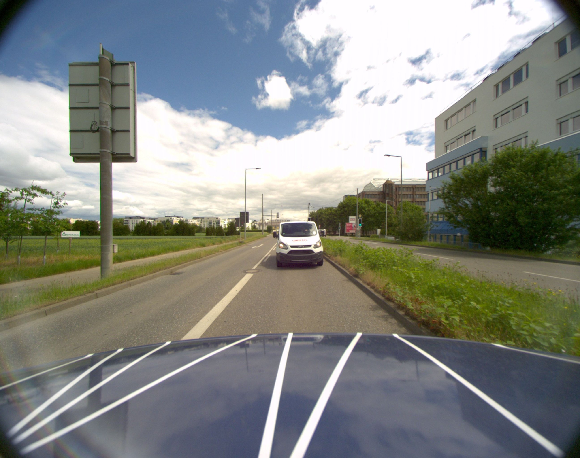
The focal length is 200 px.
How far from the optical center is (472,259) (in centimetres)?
1086

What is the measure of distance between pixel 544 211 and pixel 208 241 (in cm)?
3429

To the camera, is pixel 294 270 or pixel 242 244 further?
pixel 242 244

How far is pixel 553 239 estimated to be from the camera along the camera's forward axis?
10830 mm

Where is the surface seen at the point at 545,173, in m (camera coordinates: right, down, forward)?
(12.85, -2.91, 10.29)

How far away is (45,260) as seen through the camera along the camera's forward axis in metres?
13.3

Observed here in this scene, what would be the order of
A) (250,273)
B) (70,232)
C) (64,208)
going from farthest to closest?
(70,232), (64,208), (250,273)

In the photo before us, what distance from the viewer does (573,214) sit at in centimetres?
948

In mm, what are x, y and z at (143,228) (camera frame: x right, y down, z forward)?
(-46893, -976, 64932)

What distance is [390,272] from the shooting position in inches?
229

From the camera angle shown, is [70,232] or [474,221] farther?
[70,232]

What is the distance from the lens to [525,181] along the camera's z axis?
10.1 m

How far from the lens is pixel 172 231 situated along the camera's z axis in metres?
65.1

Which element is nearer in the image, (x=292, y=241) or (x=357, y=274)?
(x=357, y=274)

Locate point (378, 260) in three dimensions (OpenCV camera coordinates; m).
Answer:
(2.51, 0.83, 5.85)

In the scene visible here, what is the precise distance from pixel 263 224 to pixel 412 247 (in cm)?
3871

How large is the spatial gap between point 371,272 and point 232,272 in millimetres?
5362

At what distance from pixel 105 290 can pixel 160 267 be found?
8.68 ft

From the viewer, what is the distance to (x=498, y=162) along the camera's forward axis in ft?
37.2

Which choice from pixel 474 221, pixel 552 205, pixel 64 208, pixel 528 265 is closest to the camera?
pixel 528 265

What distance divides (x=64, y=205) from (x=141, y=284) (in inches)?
527

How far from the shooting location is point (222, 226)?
212 ft

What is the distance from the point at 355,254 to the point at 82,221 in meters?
90.8
